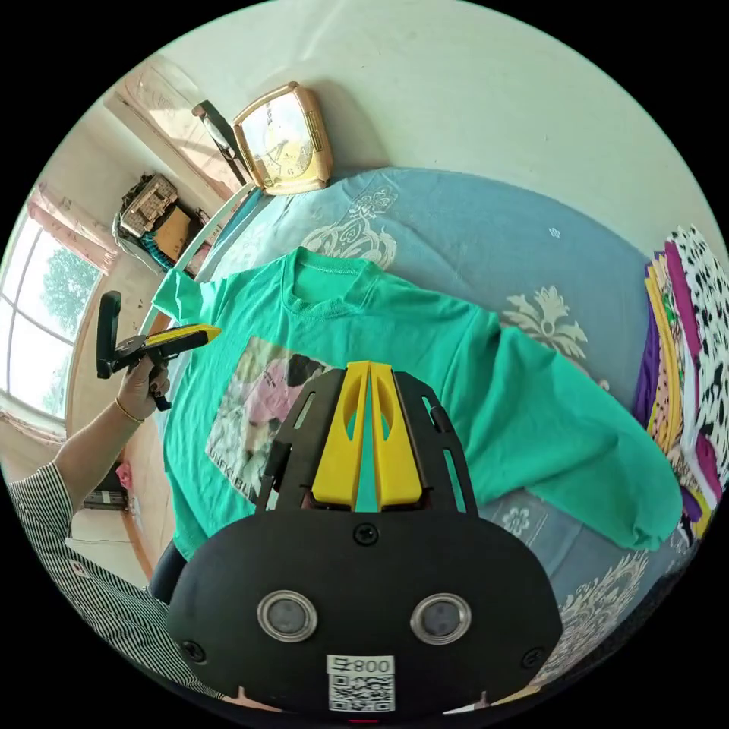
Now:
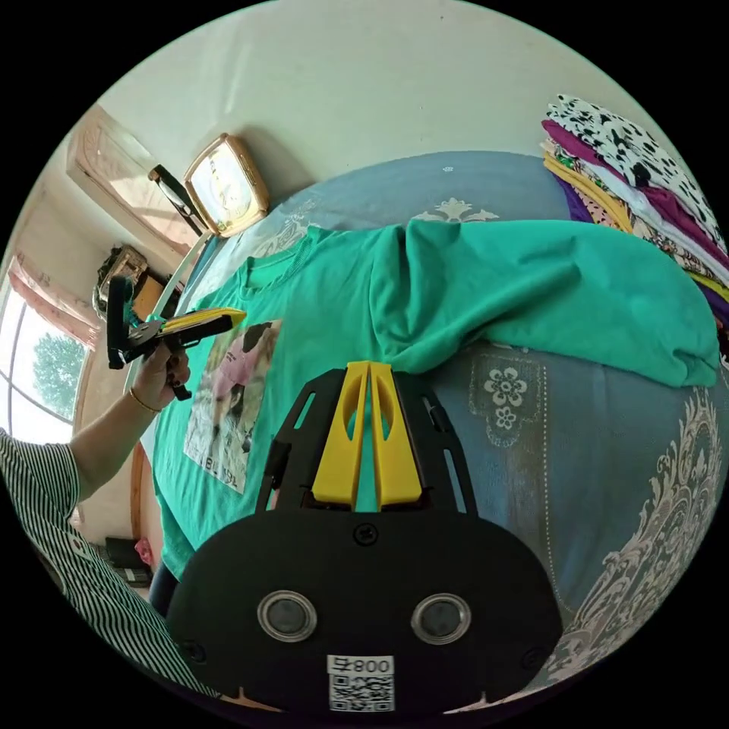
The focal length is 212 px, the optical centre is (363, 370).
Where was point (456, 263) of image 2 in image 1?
[533, 394]
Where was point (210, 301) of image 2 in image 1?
[245, 283]
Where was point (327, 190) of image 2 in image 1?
[407, 186]
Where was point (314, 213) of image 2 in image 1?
[389, 217]
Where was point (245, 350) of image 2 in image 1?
[288, 382]
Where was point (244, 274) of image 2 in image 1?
[291, 269]
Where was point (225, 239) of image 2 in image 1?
[270, 197]
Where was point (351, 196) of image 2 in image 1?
[440, 215]
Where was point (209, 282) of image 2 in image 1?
[245, 248]
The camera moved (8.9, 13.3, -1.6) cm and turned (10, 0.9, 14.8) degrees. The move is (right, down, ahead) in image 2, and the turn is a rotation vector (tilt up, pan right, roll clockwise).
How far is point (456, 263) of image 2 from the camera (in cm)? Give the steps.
In image 1: (533, 394)
Lens distortion: too large to triangulate
Depth by eye ≈ 21.3 cm
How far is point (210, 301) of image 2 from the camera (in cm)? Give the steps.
In image 1: (245, 283)
Lens distortion: too large to triangulate
Depth by eye ≈ 46.2 cm
